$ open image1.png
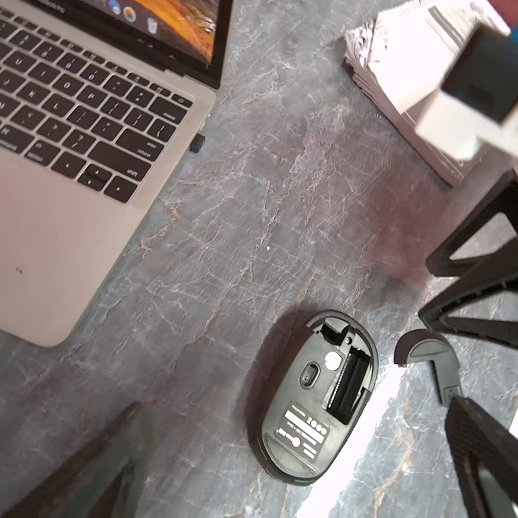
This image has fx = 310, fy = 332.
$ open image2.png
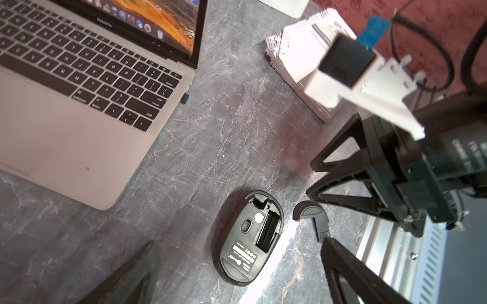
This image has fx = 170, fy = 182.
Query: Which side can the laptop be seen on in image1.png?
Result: Left
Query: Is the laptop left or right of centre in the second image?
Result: Left
